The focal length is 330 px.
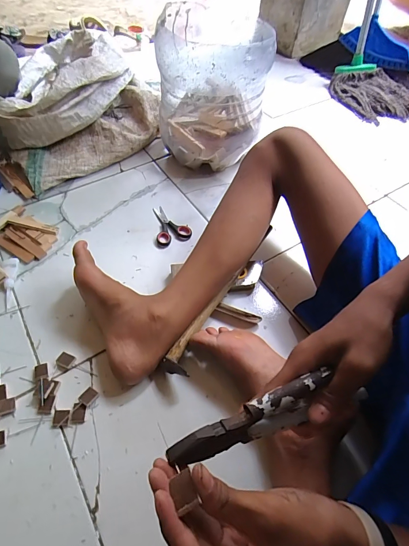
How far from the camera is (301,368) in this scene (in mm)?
302

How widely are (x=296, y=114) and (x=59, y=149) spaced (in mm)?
690

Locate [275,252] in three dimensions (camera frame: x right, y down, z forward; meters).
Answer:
(0.143, -0.043, 0.663)

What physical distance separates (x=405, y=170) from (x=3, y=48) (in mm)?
996

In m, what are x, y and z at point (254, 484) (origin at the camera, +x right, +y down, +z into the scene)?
(0.065, 0.275, 0.445)

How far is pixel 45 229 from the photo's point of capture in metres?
0.652

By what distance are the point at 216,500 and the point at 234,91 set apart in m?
0.639

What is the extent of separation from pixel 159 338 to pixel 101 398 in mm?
121

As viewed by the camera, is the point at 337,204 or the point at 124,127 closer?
the point at 337,204

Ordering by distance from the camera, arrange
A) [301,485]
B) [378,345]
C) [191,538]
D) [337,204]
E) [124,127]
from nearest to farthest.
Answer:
[191,538], [378,345], [301,485], [337,204], [124,127]

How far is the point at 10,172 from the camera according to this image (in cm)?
72.9

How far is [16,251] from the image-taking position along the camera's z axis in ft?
2.038

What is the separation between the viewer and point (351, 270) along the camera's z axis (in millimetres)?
494

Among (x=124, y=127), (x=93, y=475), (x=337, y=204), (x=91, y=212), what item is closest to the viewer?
(x=93, y=475)

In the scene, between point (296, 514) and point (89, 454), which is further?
point (89, 454)

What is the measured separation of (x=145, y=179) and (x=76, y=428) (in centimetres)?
53.9

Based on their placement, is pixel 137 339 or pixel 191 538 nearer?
pixel 191 538

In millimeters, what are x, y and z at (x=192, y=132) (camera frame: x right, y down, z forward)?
(-28, -324, 738)

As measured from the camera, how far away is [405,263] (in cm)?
35.1

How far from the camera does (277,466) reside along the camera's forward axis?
41.1cm

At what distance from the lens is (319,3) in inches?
43.16

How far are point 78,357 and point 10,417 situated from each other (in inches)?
4.59

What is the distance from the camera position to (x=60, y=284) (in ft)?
1.947
